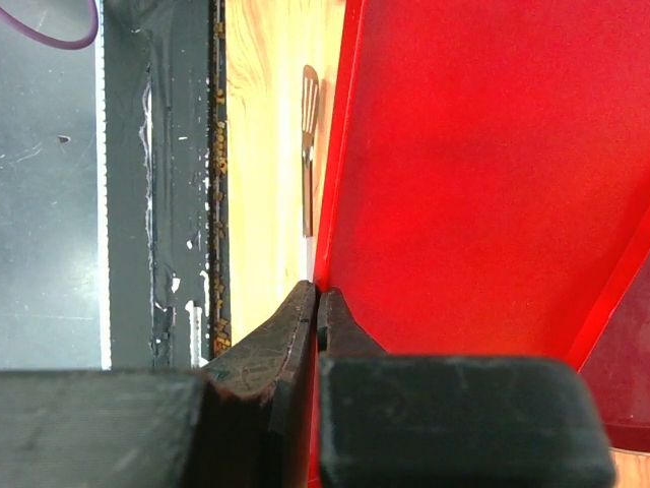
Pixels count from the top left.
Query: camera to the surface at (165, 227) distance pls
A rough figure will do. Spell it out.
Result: Four hundred forty-three millimetres
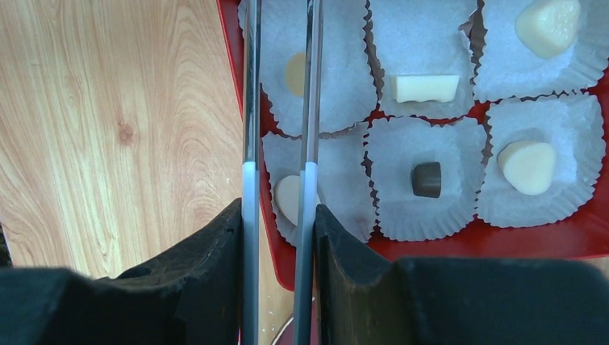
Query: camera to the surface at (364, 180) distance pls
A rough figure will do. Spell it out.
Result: Two hundred twenty-seven millimetres
